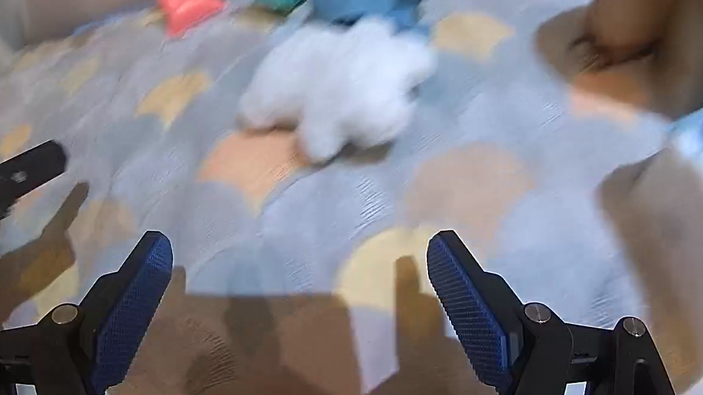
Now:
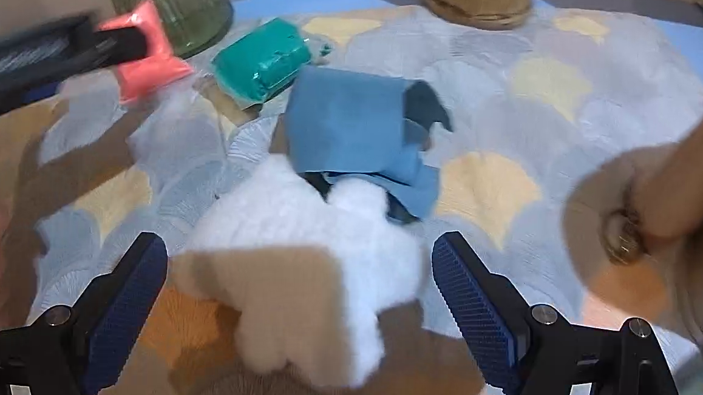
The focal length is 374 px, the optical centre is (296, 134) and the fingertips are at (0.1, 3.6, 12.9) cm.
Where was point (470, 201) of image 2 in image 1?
[458, 39]
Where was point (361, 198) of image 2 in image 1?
[376, 23]
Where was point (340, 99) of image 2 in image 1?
out of view
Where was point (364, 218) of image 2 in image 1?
[381, 31]
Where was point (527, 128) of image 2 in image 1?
out of view
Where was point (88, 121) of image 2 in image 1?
[139, 58]
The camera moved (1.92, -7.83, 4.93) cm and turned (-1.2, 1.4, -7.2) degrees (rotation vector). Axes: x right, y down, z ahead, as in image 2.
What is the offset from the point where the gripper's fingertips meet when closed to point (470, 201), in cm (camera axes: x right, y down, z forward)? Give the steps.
Same point in image 1: (458, 39)
Lens distortion: too large to triangulate
Depth ≈ 15.6 cm
Right of the camera ≈ 8.0 cm
Down from the camera ≈ 3.0 cm
Offset = (right, down, depth) - fingertips = (8.0, 3.0, 15.6) - (0.1, 3.6, 12.9) = (7.9, -0.6, 2.7) cm
Between the fingers? no
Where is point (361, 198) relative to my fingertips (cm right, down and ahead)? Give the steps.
Same point in image 1: (376, 23)
Lens distortion: small
Corrected for the turn = (376, 23) rotated by (1.2, -1.4, 7.2) degrees = (381, 25)
Shift in y = 25 - 198 = -173 px
Pixels from centre = 25 - 134 = -109 px
Depth = (focal length * move down - pixels from centre * move ahead) / shift = (374 * (-7.83) - (-109) * 4.93) / (-173) = (-2928.42 - (-537.37)) / (-173) = -2391.05 / (-173) = 13.8 cm
Right of the camera = (x - centre x) * depth / focal length = (361 - 296) * 13.8 / 374 = 2.4 cm
Down from the camera = (y - centre y) * depth / focal length = (198 - 134) * 13.8 / 374 = 2.4 cm
Offset = (right, down, depth) - fingertips = (2.4, 2.4, 13.8) - (0.1, 3.6, 12.9) = (2.3, -1.2, 0.9) cm
Between the fingers? maybe
